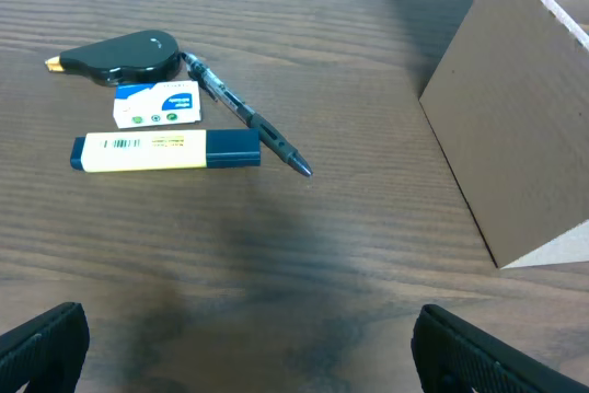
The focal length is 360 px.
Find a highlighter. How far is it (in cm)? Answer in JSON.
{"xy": [134, 151], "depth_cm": 21.5}
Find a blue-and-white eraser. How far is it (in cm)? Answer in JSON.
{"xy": [151, 104], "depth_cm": 23.3}
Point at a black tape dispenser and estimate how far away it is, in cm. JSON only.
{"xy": [134, 58], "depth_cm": 25.3}
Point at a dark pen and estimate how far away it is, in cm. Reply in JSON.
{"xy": [203, 74], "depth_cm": 25.9}
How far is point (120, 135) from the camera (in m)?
0.22
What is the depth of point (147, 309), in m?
0.18
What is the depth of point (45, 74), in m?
0.27
